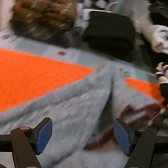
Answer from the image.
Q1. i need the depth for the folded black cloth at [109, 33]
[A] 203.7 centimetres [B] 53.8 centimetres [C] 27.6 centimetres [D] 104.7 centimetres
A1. [B] 53.8 centimetres

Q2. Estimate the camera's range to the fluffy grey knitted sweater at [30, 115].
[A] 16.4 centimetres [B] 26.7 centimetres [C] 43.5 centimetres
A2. [B] 26.7 centimetres

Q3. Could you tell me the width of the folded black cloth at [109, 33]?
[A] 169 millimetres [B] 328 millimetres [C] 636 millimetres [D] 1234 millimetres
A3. [A] 169 millimetres

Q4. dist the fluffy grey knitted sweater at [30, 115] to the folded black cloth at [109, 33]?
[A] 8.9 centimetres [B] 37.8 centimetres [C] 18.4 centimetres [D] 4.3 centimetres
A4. [B] 37.8 centimetres

